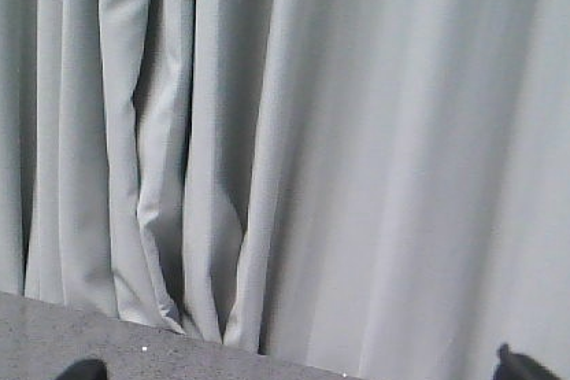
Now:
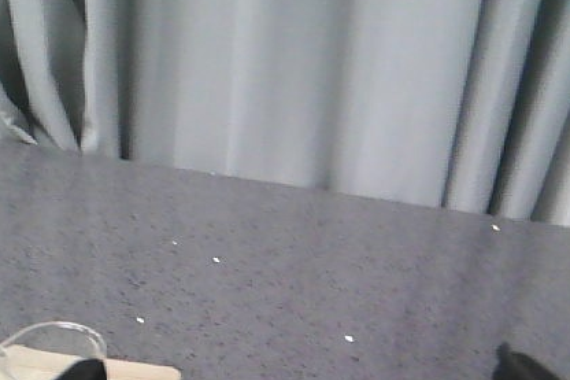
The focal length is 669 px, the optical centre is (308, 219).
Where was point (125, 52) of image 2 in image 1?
[273, 257]
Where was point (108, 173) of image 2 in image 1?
[247, 369]
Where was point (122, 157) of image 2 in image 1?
[259, 352]
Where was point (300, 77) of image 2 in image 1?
[437, 289]
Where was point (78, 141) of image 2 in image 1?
[222, 335]
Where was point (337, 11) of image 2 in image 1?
[476, 231]
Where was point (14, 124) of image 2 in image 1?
[168, 315]
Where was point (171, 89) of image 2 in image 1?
[312, 291]
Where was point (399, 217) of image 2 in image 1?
out of view
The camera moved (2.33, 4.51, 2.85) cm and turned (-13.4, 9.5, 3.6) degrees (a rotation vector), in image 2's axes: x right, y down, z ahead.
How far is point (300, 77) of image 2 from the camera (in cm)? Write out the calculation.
In image 1: (437, 289)
Lens distortion: small
Corrected for the turn = (437, 289) rotated by (13.4, -9.5, -3.6) degrees = (324, 127)
Shift in y = 127 - 77 = 50 px
Pixels from centre = 127 - 219 = -92 px
Depth = (focal length · move down - pixels from centre · move ahead) / shift = (669 · 4.51 - (-92) · 2.85) / 50 = (3017.19 - (-262.2)) / 50 = 3279.39 / 50 = 65.6 cm
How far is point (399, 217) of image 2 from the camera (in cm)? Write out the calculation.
In image 1: out of view, so can't triangulate
Depth ≈ 68.6 cm
